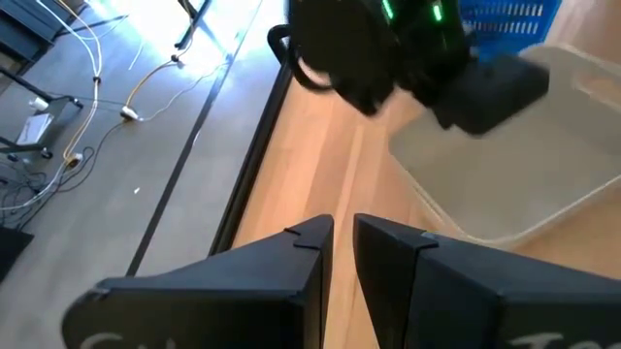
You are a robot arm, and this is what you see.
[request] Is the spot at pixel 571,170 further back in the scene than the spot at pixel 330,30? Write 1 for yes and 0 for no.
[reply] 1
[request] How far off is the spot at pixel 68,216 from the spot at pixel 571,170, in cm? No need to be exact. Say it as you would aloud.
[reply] three hundred four centimetres
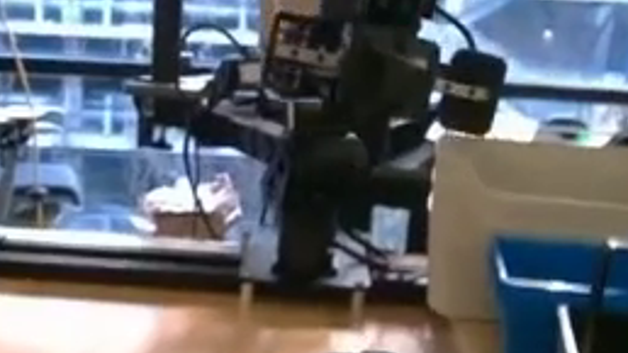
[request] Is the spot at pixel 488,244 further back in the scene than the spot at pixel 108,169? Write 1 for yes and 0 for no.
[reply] 0
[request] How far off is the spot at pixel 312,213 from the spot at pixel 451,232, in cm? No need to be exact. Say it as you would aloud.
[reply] twenty centimetres
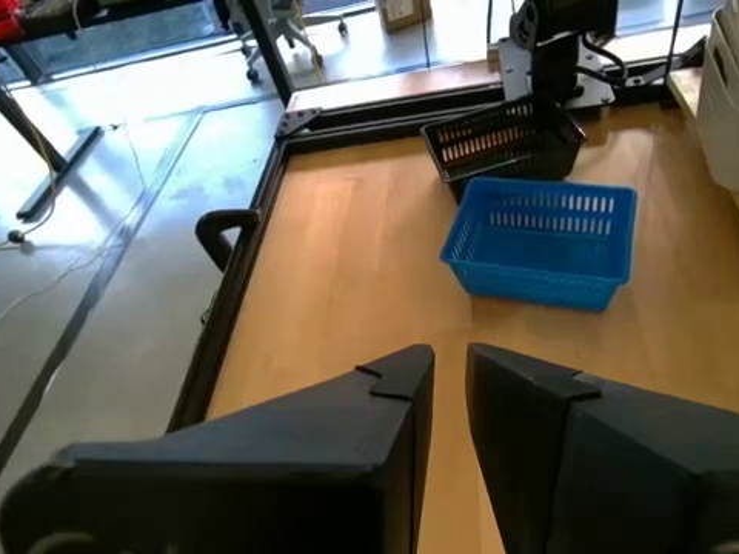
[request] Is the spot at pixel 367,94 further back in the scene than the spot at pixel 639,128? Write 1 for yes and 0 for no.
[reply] 1
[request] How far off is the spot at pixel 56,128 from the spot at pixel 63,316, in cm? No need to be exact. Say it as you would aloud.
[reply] one hundred ninety-four centimetres
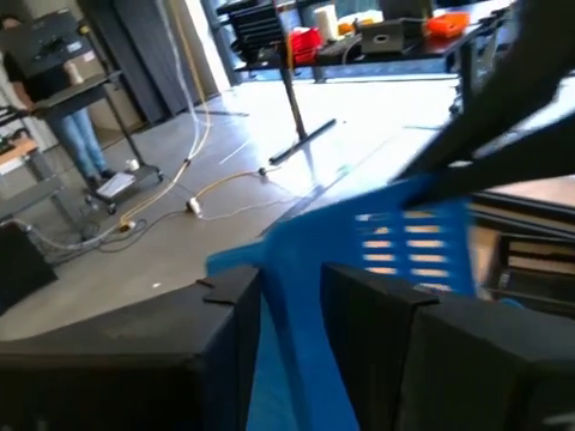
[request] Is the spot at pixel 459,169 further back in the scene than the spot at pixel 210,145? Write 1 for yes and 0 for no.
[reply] 0
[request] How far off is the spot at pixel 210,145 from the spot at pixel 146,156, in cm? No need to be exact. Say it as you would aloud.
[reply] ninety-nine centimetres
